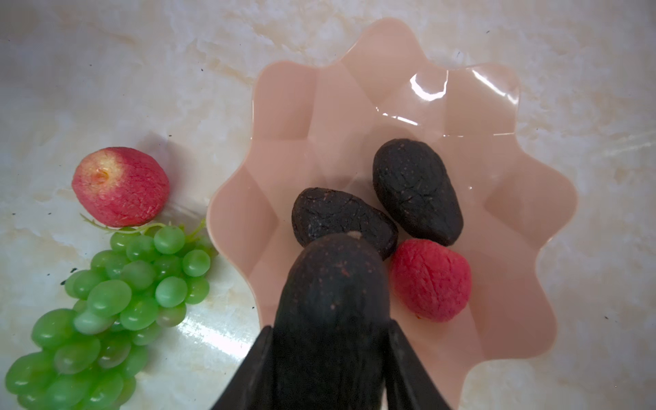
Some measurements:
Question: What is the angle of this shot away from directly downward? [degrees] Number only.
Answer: 10

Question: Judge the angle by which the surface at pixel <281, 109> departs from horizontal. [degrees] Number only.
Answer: 50

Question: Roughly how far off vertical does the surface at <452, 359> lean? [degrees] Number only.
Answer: 53

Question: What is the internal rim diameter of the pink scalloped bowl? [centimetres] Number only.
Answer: 23.2

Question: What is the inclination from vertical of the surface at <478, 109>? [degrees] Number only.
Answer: 38

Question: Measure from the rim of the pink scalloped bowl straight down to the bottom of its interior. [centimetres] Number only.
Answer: 6.2

